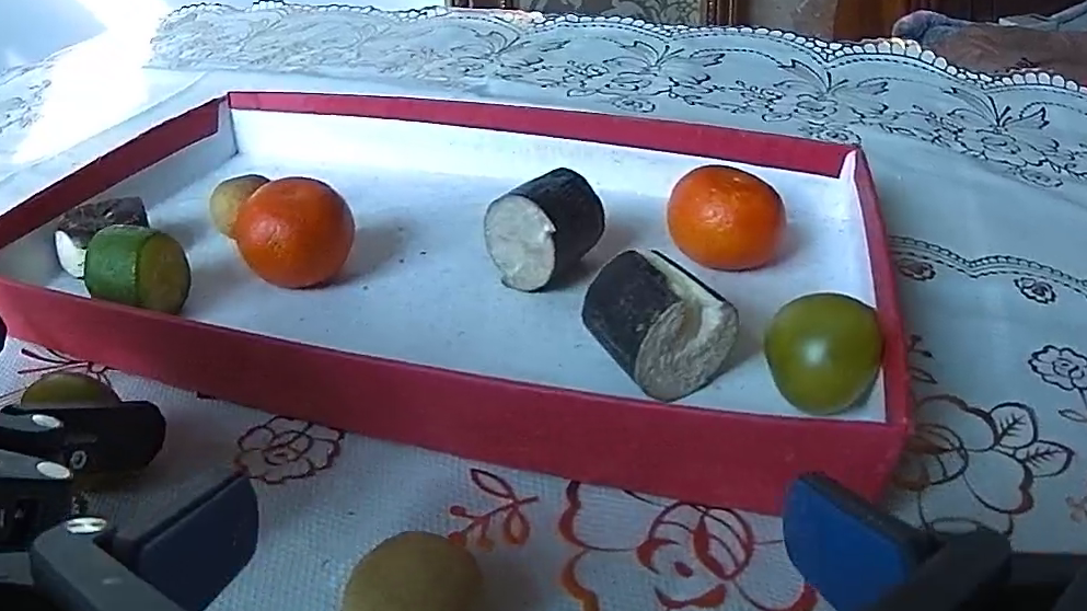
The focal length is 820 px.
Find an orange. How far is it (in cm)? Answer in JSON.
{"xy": [725, 215], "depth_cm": 28.2}
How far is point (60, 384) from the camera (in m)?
0.202
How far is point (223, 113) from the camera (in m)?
0.401
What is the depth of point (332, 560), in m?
0.186
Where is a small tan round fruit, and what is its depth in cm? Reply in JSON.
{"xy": [409, 606], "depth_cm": 15.3}
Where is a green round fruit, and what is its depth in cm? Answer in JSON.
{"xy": [822, 343], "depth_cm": 21.2}
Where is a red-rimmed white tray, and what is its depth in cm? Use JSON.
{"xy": [421, 180], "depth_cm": 37.5}
